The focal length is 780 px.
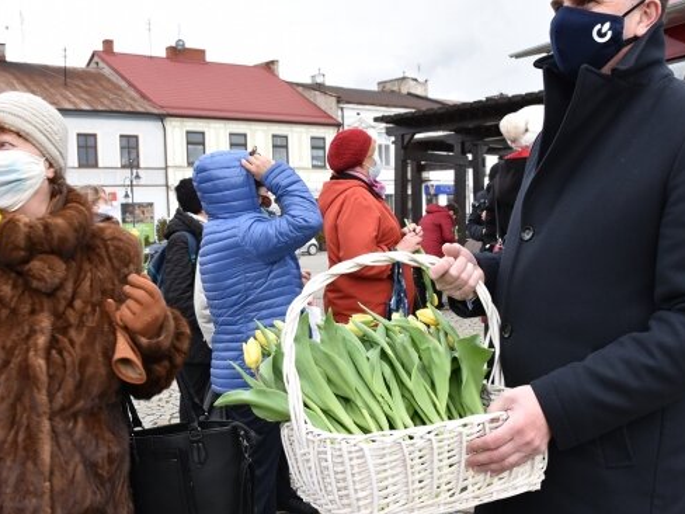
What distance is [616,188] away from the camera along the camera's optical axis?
1.56 metres

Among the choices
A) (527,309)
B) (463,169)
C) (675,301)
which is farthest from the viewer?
(463,169)

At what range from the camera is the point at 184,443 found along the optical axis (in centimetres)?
210

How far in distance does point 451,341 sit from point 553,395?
1.31 ft

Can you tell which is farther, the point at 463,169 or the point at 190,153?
the point at 190,153

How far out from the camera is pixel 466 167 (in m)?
16.0

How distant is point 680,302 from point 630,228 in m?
0.17

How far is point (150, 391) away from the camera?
2.13 meters

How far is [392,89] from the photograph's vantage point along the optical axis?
175ft

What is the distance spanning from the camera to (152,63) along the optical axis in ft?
142

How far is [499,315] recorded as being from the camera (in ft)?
5.92

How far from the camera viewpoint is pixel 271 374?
73.6 inches

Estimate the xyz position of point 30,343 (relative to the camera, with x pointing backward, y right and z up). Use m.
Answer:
(-1.91, -0.77, -0.21)

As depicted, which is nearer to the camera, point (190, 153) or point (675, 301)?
point (675, 301)

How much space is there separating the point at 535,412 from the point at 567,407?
2.3 inches

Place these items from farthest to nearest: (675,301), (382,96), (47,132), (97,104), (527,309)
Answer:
(382,96)
(97,104)
(47,132)
(527,309)
(675,301)

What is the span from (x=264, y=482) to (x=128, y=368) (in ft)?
5.93

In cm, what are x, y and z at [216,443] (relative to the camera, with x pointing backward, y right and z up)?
(-210, -34, -51)

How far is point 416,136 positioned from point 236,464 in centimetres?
1433

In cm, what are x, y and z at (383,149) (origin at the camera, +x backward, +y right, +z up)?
(-4705, 245, 636)

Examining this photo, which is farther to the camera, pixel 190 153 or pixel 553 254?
pixel 190 153

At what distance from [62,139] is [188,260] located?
223 centimetres

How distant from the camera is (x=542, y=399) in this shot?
1.47 meters
